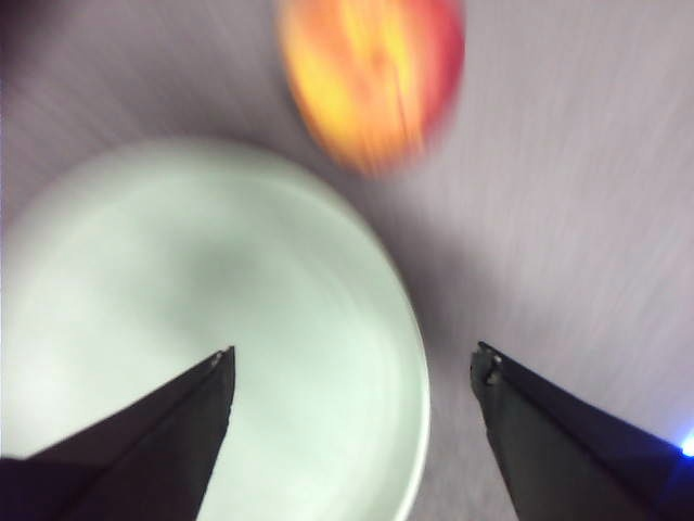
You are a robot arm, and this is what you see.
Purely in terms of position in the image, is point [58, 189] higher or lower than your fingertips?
Higher.
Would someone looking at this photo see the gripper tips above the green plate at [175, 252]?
No.
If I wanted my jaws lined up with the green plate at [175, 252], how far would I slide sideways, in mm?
Left 91 millimetres.
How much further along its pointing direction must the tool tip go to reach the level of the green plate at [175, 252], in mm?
121 millimetres.
